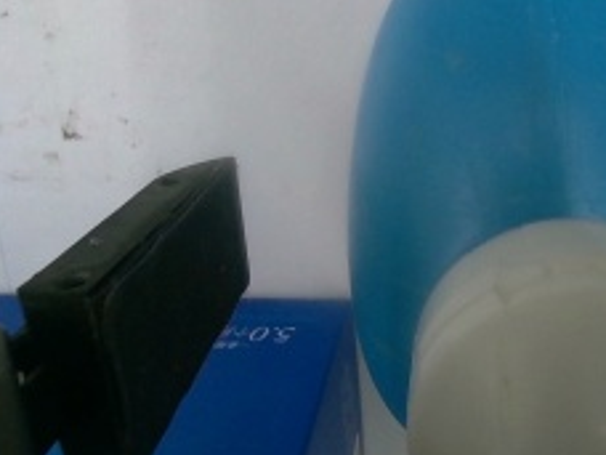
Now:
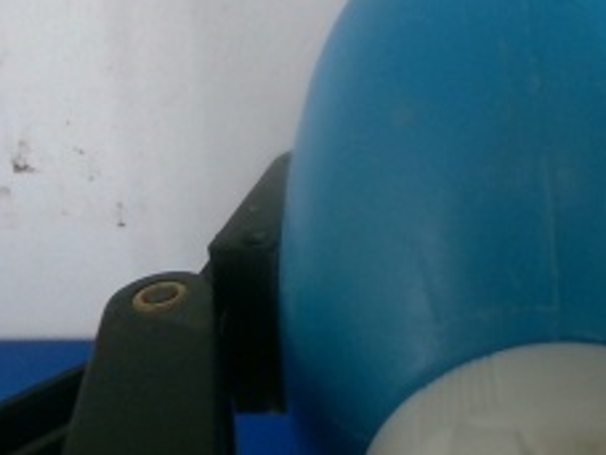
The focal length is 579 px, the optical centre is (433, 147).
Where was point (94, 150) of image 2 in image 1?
[137, 120]
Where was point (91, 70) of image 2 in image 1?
[136, 45]
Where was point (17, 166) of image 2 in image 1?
[66, 133]
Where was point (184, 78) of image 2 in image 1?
[222, 54]
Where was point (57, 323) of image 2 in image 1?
hidden
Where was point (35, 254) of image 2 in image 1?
[81, 215]
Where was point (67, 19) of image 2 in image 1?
out of view
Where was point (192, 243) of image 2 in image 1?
hidden
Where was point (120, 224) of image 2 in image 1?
hidden
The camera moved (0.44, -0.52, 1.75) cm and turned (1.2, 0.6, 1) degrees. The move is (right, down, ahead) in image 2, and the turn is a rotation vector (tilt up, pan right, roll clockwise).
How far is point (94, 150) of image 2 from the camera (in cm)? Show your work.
Match in image 1: (137, 120)
Lens distortion: small
Without the rotation = (137, 120) rotated by (-1.2, -0.6, -1) degrees = (129, 137)
Disparity in x = 129 - 94 = 35 px
Pixels from centre = 129 - 433 = -304 px
Depth = (focal length * move right - pixels from centre * move ahead) / disparity = (579 * 0.44 - (-304) * 1.75) / 35 = (254.76 - (-532)) / 35 = 786.76 / 35 = 22.5 cm
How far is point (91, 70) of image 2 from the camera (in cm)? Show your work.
Match in image 1: (136, 45)
Lens distortion: small
Without the rotation = (136, 45) rotated by (-1.2, -0.6, -1) degrees = (128, 62)
Disparity in x = 128 - 91 = 37 px
Pixels from centre = 128 - 433 = -305 px
Depth = (focal length * move right - pixels from centre * move ahead) / disparity = (579 * 0.44 - (-305) * 1.75) / 37 = (254.76 - (-533.75)) / 37 = 788.51 / 37 = 21.3 cm
